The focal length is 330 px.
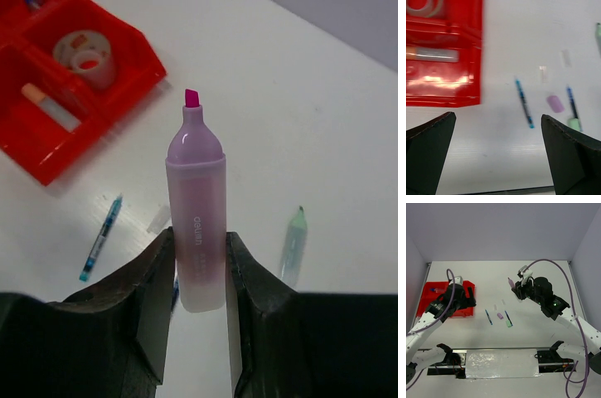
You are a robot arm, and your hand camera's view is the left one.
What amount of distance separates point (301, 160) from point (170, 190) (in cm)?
36.5

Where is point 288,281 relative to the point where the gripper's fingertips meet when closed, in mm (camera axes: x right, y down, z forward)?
(108, 83, 244)

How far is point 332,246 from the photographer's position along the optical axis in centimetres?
41.3

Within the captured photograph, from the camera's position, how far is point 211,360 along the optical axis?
1.221 ft

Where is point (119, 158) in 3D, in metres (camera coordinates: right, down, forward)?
(-0.114, -0.058, 0.471)

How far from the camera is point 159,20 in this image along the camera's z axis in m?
0.567

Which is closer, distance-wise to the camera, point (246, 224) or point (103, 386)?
point (103, 386)

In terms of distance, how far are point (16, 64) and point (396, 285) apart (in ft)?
1.957

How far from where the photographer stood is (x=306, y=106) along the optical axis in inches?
19.40

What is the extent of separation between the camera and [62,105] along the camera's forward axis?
0.502 m

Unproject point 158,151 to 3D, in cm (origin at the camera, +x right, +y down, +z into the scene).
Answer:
(-5.8, -6.9, 47.3)

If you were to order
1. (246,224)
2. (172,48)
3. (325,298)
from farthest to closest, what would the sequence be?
1. (172,48)
2. (246,224)
3. (325,298)

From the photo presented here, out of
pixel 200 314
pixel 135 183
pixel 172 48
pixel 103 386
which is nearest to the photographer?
pixel 103 386

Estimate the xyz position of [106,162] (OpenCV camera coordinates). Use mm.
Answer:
(-131, -53, 470)

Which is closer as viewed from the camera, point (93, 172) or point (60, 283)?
point (60, 283)

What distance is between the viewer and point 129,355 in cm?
6.9

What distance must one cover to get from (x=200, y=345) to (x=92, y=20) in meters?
0.485

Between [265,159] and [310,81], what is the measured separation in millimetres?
163

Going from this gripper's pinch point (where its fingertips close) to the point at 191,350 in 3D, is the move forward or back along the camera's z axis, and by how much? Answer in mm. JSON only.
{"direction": "forward", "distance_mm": 228}

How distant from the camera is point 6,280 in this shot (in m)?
0.415

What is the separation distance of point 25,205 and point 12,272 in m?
0.090

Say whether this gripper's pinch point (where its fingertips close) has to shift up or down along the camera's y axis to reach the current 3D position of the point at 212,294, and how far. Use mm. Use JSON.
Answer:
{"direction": "down", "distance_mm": 28}

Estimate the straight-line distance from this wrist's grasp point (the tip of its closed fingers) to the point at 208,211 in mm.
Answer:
19

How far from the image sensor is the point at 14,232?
1.434 feet

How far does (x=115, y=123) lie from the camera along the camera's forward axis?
1.614 feet

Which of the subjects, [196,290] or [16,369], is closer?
[16,369]

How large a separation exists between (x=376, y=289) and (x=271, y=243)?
0.458 ft
